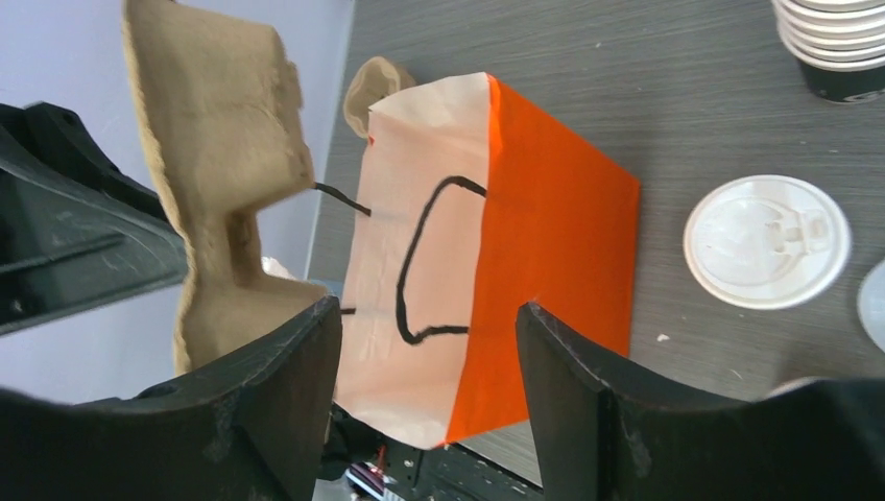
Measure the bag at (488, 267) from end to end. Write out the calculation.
Actual size ≈ 20.3 cm
Endpoints: (477, 433), (502, 84)
Apparent size = √((502 - 477)² + (433 - 84)²) = 350 px
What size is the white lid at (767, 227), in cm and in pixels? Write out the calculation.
Actual size ≈ 8.6 cm
Endpoints: (767, 175), (767, 309)
Apparent size = 309 - 175 = 134 px
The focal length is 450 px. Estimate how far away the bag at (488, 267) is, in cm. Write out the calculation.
Distance from the camera = focal length · actual size / apparent size = 450 · 20.3 / 350 = 26.1 cm
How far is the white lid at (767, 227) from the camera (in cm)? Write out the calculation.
Distance from the camera = focal length · actual size / apparent size = 450 · 8.6 / 134 = 28.9 cm
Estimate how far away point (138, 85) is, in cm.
14.3
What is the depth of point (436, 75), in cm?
65.7
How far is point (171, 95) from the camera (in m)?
0.151
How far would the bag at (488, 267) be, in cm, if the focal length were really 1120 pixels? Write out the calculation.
Distance from the camera = focal length · actual size / apparent size = 1120 · 20.3 / 350 = 65.0 cm
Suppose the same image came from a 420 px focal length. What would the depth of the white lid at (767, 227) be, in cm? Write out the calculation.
Distance from the camera = focal length · actual size / apparent size = 420 · 8.6 / 134 = 27.0 cm
